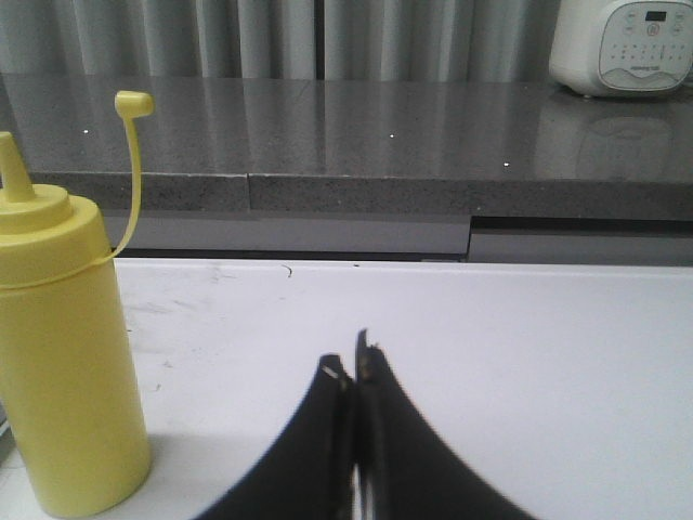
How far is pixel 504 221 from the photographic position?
0.545m

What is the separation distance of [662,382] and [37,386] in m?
0.401

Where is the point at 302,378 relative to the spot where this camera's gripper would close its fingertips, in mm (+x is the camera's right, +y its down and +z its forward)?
(-33, 65, 278)

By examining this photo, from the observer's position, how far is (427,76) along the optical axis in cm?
109.5

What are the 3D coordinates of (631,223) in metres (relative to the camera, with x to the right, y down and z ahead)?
(0.289, -0.024, 0.538)

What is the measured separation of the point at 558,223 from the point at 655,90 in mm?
467

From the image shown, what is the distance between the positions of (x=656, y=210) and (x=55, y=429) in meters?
0.526

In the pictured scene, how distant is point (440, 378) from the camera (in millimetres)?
395

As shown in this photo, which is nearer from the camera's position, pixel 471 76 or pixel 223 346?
pixel 223 346

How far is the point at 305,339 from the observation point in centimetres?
43.8

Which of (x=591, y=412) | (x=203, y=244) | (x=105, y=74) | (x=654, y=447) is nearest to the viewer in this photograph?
(x=654, y=447)

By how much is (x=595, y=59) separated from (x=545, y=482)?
735mm

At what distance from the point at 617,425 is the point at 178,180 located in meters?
0.421

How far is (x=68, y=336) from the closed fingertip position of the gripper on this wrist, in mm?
180

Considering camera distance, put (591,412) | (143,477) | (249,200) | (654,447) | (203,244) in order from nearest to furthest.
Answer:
1. (143,477)
2. (654,447)
3. (591,412)
4. (249,200)
5. (203,244)

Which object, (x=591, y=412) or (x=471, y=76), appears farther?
(x=471, y=76)

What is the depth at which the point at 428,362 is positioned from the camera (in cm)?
41.2

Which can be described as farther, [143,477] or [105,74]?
[105,74]

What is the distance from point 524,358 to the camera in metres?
0.417

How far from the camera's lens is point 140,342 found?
0.432m

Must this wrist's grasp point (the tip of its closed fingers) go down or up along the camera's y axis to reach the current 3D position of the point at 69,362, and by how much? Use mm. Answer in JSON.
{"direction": "down", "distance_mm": 21}

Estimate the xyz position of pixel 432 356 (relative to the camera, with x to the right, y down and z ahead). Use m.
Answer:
(0.070, 0.086, 0.418)

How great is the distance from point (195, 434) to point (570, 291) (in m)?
0.359

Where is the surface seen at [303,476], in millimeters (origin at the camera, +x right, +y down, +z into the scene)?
(-5, 30, 70)

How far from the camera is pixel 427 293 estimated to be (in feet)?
1.656

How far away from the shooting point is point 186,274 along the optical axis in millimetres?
535

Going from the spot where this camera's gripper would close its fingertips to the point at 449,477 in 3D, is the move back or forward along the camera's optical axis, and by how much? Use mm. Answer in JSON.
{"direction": "back", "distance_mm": 48}
